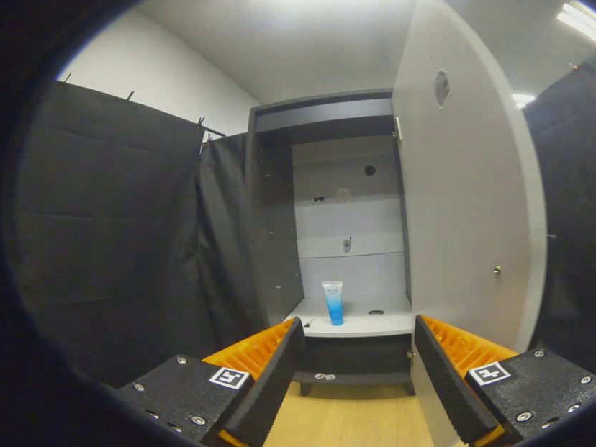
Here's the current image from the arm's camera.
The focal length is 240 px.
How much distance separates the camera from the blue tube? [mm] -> It's roughly 531 mm from the lens.
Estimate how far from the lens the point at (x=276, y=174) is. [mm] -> I'd say 661 mm.
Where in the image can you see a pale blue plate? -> I can't answer that: there isn't a pale blue plate in the photo.
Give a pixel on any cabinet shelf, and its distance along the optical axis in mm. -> (x=366, y=324), 503 mm
